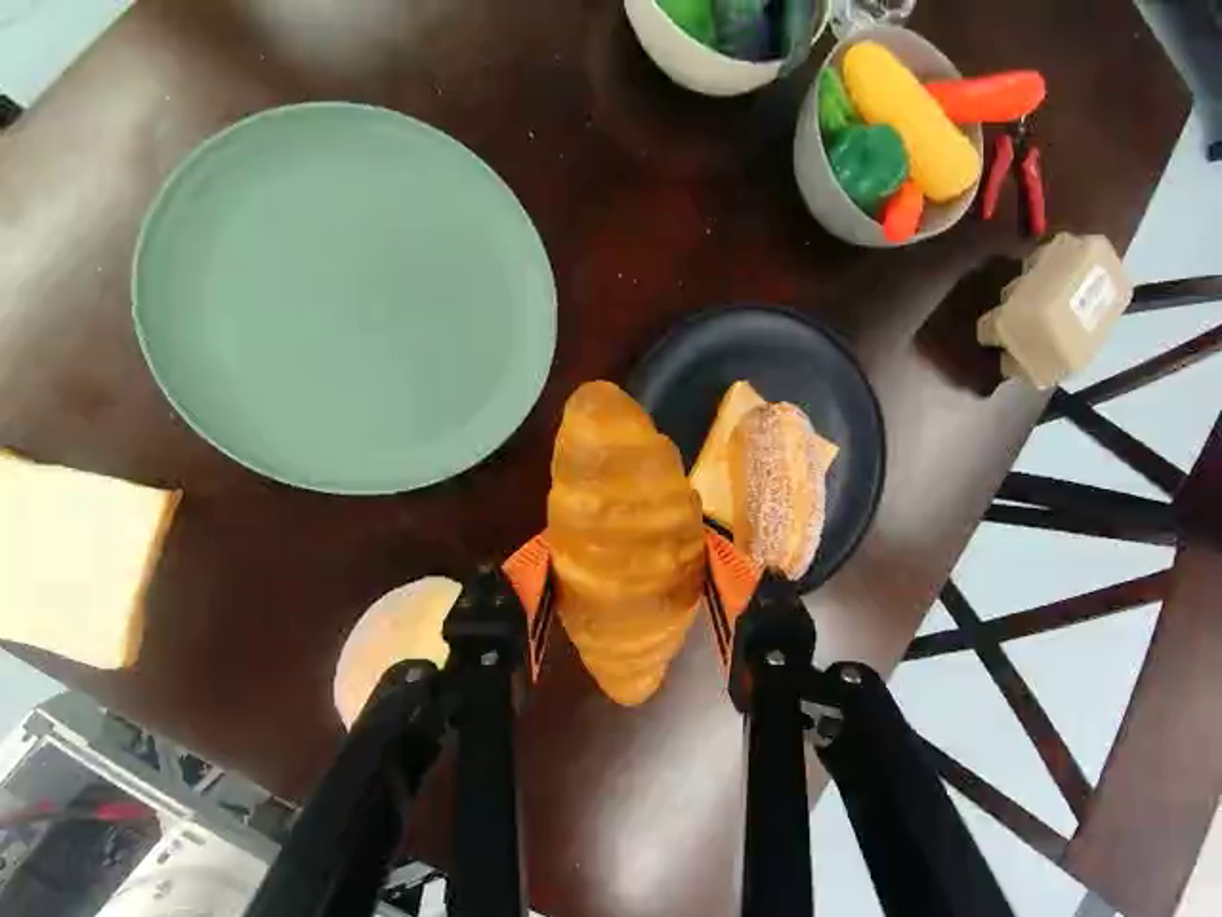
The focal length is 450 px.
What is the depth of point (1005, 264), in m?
0.46
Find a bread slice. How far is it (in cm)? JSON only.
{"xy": [111, 530], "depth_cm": 26.6}
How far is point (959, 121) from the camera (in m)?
0.36
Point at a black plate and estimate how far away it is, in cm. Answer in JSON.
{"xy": [766, 344], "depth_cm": 38.4}
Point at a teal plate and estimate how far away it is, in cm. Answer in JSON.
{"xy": [346, 285], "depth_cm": 30.5}
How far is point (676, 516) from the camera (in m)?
0.16
